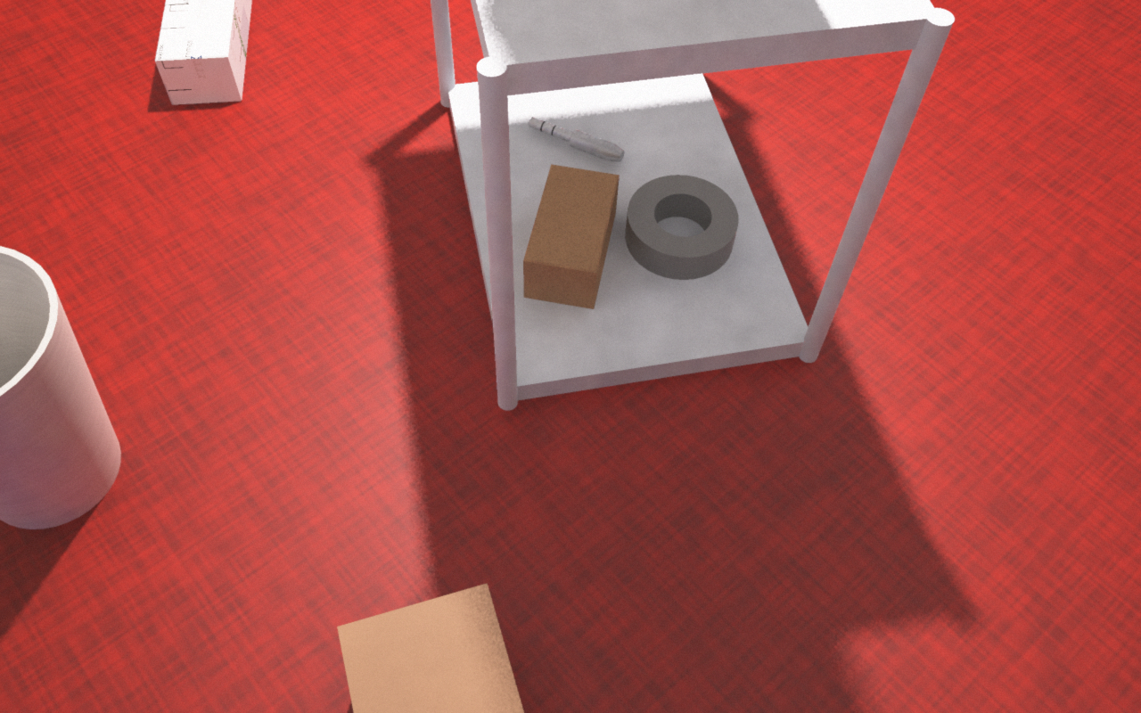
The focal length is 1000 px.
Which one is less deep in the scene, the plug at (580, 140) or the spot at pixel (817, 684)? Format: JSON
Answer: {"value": "spot at pixel (817, 684)"}
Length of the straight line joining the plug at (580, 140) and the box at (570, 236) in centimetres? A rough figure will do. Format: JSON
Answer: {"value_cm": 10}
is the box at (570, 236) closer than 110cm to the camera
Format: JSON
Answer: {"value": true}
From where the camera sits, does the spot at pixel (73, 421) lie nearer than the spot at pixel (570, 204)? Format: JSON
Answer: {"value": true}
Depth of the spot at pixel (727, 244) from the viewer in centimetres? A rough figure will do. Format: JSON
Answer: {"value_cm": 54}
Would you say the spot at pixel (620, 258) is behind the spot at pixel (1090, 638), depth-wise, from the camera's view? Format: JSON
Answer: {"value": true}
